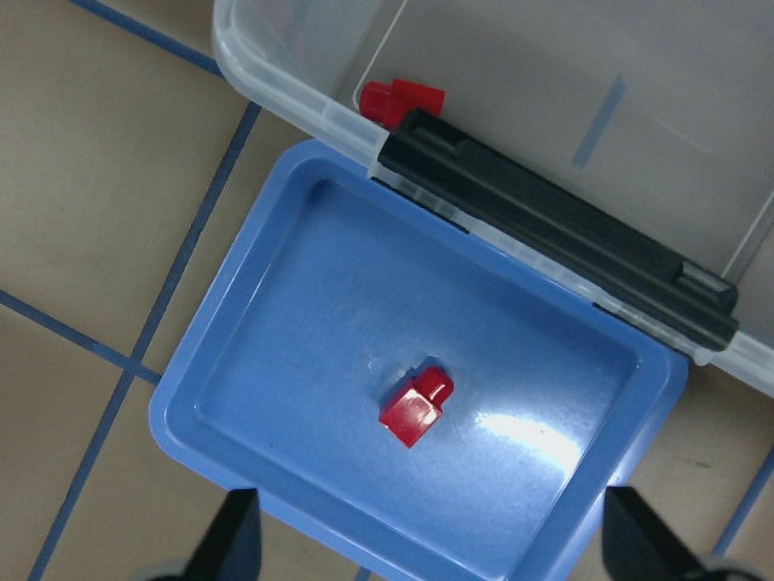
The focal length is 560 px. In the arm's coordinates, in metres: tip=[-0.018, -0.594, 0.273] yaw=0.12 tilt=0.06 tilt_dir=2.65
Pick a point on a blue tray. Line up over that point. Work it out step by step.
Blue tray: pixel (345, 289)
Going straight down, the gripper lands at: (425, 342)
Gap right in the picture ≈ -0.062 m
Gap up in the picture ≈ 0.041 m
Picture right, in the arm's axes = (cos(yaw), sin(yaw)) = (cos(0.12), sin(0.12)) = (0.993, 0.120)
Picture up, in the arm's axes = (-sin(yaw), cos(yaw)) = (-0.120, 0.993)
Move = gap right * picture right + gap up * picture up = -0.062 * (0.993, 0.120) + 0.041 * (-0.120, 0.993) = (-0.066, 0.033) m
Goal = tip + move = (-0.018, -0.594) + (-0.066, 0.033) = (-0.084, -0.561) m
Length of the move = sqrt((-0.066)^2 + 0.033^2) = 0.074 m
Lined up to begin with (within 0.02 m)? 0.074 >= 0.02, so no
